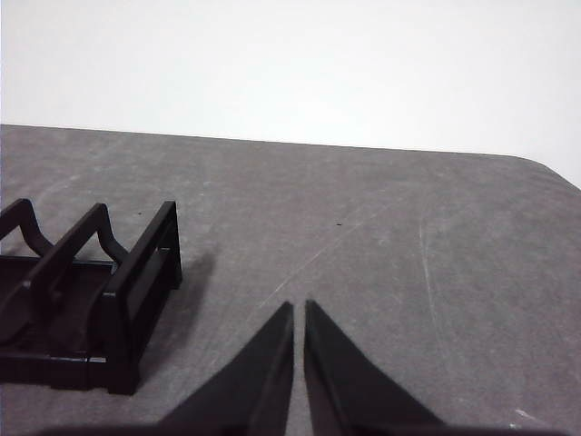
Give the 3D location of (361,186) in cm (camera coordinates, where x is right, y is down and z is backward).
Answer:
(8.9, -4.2, -57.1)

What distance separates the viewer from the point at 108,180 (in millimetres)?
532

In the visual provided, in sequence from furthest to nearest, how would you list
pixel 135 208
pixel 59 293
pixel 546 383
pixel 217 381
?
pixel 135 208 → pixel 59 293 → pixel 546 383 → pixel 217 381

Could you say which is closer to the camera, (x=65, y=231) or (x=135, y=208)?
(x=65, y=231)

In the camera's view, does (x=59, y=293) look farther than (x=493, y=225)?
No

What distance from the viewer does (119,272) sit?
24.0 centimetres

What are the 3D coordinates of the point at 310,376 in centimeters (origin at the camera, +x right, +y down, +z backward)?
(0.3, 4.1, -10.5)

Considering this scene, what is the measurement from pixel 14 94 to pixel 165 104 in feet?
0.84

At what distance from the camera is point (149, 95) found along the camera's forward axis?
69.2 cm

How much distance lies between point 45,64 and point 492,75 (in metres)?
0.73

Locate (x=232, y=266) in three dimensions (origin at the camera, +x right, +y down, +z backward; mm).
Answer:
(-61, 47, -382)

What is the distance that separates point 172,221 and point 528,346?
0.29 meters

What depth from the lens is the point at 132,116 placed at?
2.322 ft

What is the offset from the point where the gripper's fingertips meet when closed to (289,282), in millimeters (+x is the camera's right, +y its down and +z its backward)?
(-9, 29, -244)

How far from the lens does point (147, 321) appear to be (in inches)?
11.11

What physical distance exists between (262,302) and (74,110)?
1.863 ft

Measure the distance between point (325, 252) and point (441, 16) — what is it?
452 mm

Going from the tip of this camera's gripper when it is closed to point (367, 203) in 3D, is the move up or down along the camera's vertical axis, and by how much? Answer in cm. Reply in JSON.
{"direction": "up", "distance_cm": 4.6}

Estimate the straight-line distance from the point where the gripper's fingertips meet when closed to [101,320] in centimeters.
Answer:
15.7

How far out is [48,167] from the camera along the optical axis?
55.5 cm

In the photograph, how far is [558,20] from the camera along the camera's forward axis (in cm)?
63.2

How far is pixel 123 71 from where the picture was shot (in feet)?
2.22

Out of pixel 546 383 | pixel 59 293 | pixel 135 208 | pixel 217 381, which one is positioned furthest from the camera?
pixel 135 208

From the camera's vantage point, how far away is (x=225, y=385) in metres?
0.08

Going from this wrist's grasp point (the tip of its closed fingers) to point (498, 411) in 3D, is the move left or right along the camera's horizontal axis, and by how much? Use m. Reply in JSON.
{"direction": "right", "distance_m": 0.127}

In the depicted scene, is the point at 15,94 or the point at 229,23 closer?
the point at 229,23

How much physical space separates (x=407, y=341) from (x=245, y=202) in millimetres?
266
